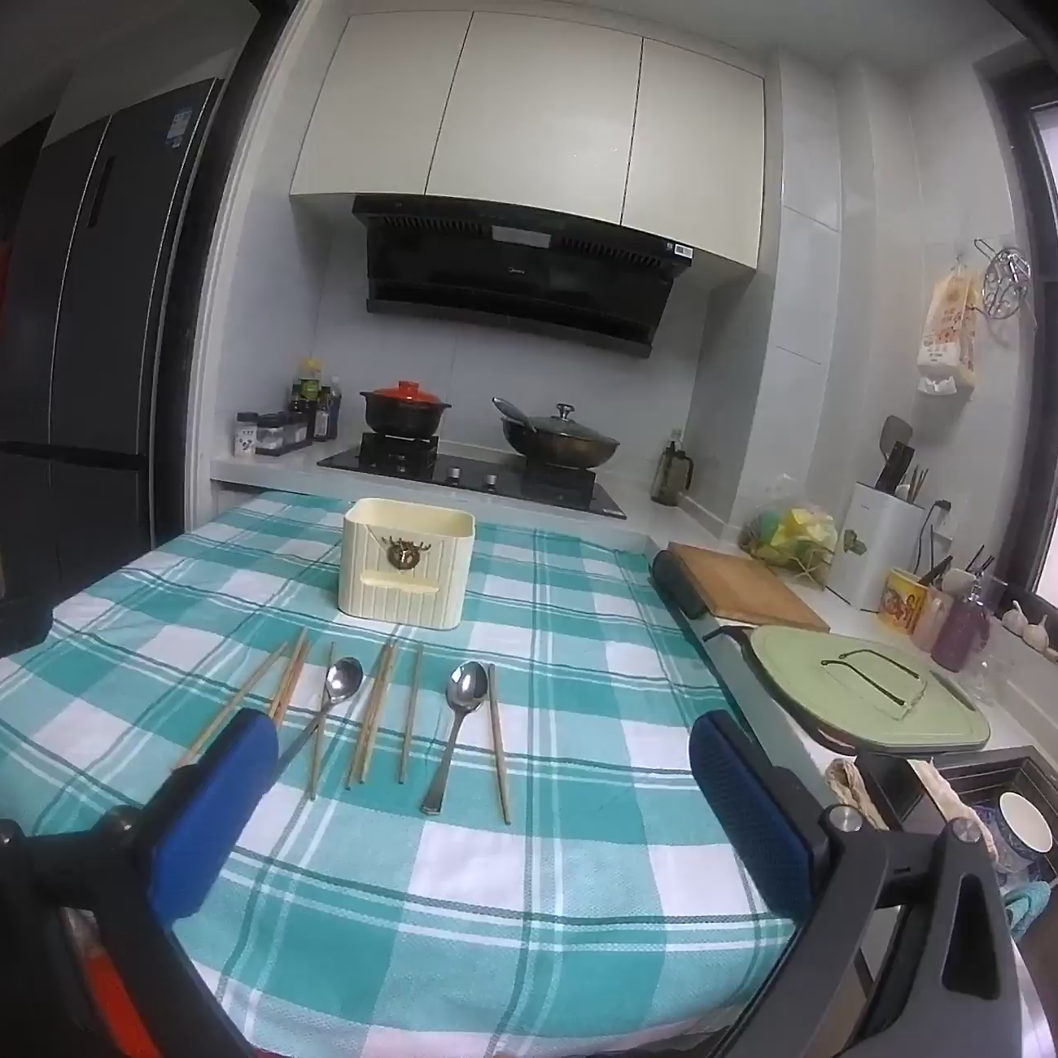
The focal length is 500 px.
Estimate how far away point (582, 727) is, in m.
0.480
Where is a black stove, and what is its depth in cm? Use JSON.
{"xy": [388, 456], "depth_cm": 127.6}
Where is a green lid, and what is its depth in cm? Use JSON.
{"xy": [854, 692], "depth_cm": 45.2}
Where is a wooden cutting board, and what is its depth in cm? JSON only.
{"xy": [736, 585], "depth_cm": 74.5}
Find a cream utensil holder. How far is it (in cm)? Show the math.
Location: (406, 556)
Edge pixels: (342, 554), (468, 571)
Apparent size = sqrt((468 - 342)**2 + (571 - 554)**2) = 127 px
Physical size ~ 15.5 cm
Depth = focal length * physical size / apparent size = 500 * 15.5 / 127 = 61.0 cm
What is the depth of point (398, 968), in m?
0.217
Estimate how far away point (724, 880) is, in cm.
29.6
